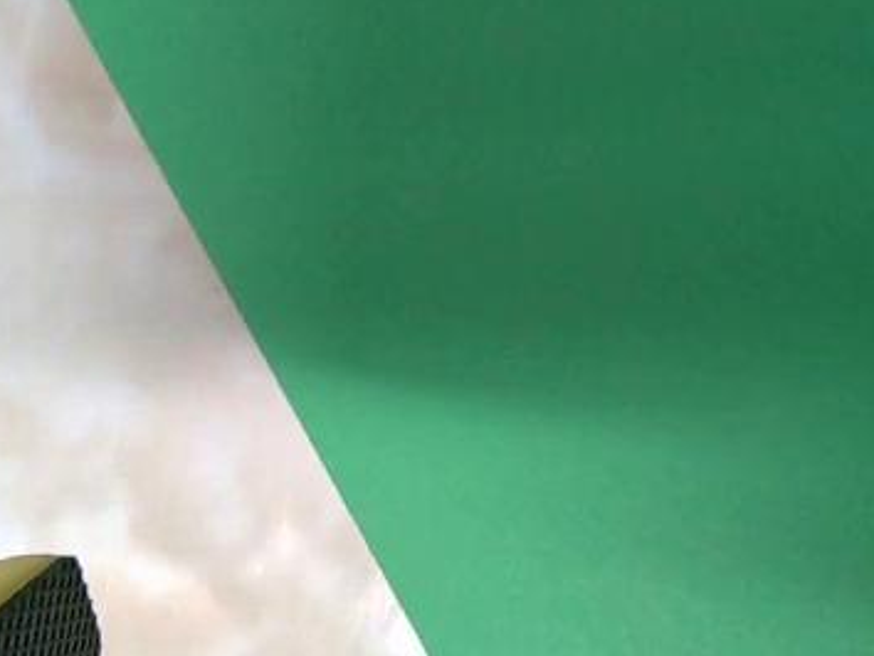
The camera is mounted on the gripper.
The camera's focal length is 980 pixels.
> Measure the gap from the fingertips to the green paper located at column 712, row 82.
5 cm
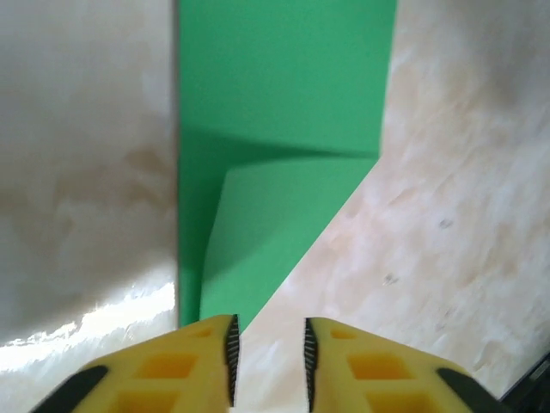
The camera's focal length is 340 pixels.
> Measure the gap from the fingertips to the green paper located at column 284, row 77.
9 cm
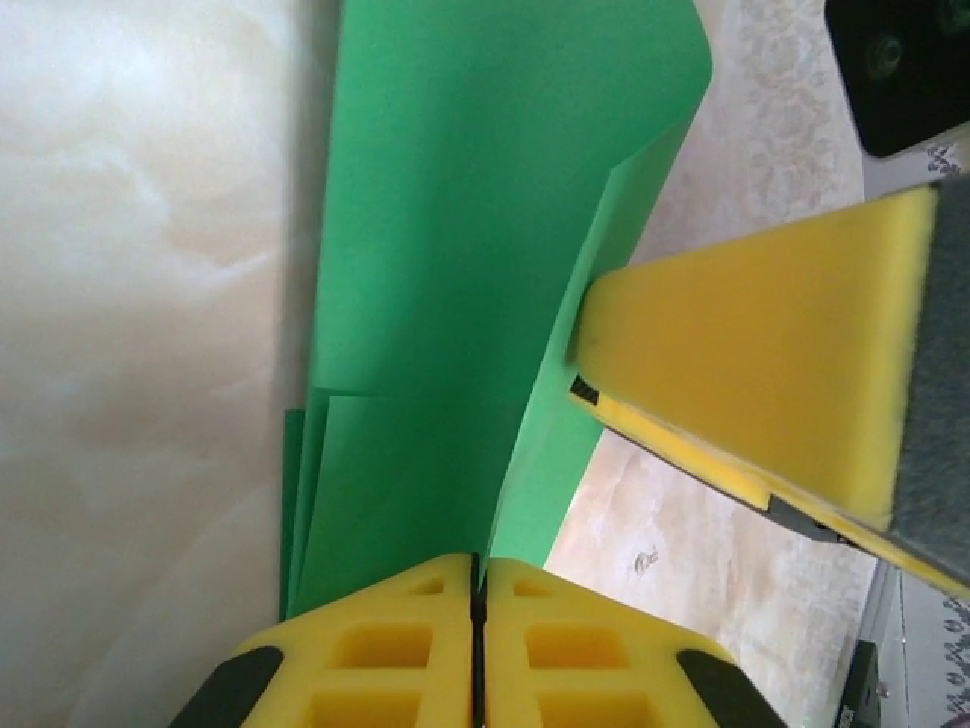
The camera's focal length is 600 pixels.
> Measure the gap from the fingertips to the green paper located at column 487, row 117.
7 cm
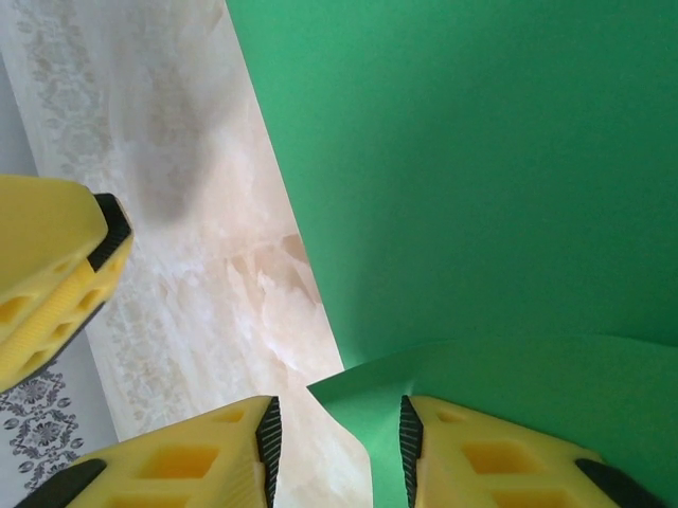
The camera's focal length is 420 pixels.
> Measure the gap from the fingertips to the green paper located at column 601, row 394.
5 cm
